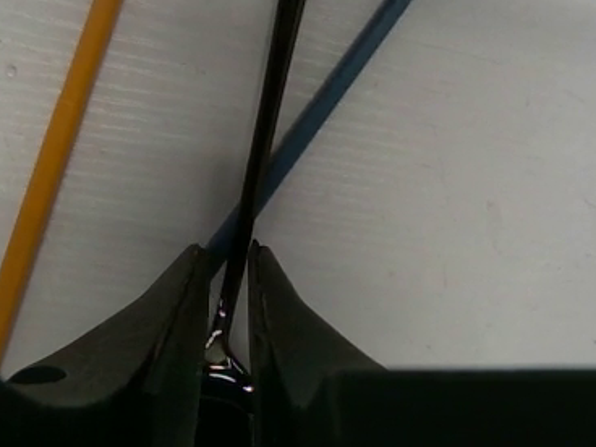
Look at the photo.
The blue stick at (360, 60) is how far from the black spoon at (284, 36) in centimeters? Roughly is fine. 2 cm.
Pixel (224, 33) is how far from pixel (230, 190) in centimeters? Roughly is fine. 4 cm.
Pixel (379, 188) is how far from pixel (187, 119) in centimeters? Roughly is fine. 5 cm.
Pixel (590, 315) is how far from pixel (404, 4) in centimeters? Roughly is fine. 10 cm.
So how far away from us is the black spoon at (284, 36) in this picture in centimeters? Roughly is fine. 13 cm.
